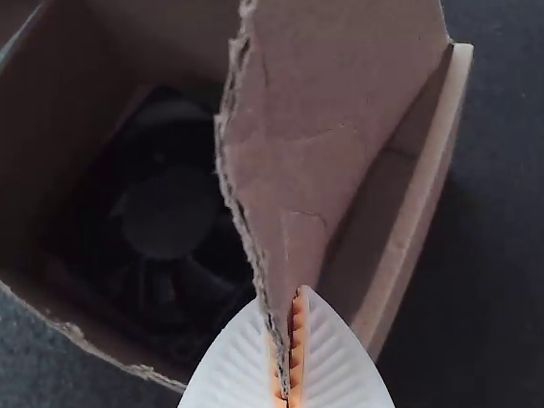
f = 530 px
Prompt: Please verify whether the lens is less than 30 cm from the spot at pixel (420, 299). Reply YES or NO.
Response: YES

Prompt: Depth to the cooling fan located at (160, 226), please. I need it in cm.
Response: 23.8 cm

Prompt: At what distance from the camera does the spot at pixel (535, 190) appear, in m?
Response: 0.211 m

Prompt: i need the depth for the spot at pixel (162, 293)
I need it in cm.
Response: 22.7 cm

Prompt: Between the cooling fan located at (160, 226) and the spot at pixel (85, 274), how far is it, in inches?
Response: 1.8 in

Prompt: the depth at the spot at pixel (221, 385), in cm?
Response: 11.2 cm

